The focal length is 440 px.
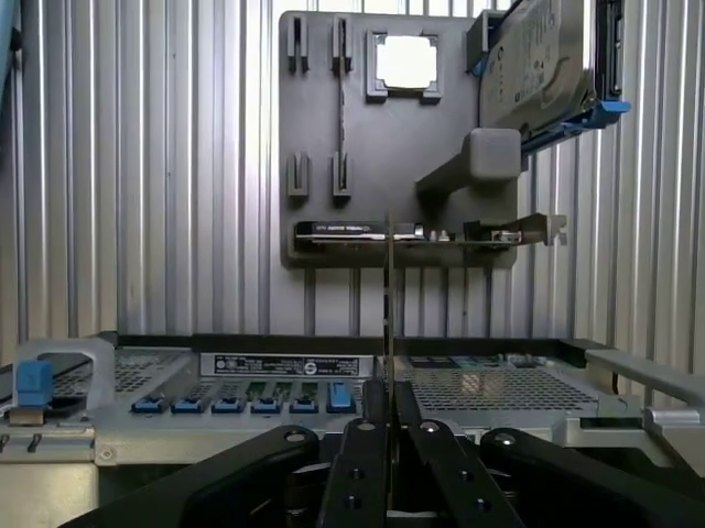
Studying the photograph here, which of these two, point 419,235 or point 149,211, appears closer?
point 419,235

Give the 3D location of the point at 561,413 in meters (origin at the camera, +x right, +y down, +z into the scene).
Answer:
(0.117, 0.080, 0.239)

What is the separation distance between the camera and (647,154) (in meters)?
0.40

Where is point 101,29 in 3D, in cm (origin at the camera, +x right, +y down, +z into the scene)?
(-20.9, -20.2, 35.9)

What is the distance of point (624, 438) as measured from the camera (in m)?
0.23

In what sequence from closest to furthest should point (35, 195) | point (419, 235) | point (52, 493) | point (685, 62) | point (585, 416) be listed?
point (52, 493) → point (585, 416) → point (419, 235) → point (35, 195) → point (685, 62)

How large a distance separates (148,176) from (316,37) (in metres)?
0.18

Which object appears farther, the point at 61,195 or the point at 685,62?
the point at 685,62

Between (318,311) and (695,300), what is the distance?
35.0 cm

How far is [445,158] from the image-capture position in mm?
373

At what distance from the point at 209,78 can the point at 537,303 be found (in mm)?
348

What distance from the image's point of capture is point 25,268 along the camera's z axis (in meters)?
0.36

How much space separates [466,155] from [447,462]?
0.615ft

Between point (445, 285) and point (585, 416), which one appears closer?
point (585, 416)

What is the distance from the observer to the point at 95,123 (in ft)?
1.18

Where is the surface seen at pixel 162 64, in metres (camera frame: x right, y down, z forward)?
(-0.160, -0.174, 0.364)

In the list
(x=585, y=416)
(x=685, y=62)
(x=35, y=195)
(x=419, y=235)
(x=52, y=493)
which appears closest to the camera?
(x=52, y=493)

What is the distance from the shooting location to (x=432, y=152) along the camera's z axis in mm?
372

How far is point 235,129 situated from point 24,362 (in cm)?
23.9

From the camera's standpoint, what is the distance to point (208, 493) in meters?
0.08

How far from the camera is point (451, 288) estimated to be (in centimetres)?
38.4

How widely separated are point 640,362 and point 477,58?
26.0cm

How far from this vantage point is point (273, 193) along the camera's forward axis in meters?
0.37
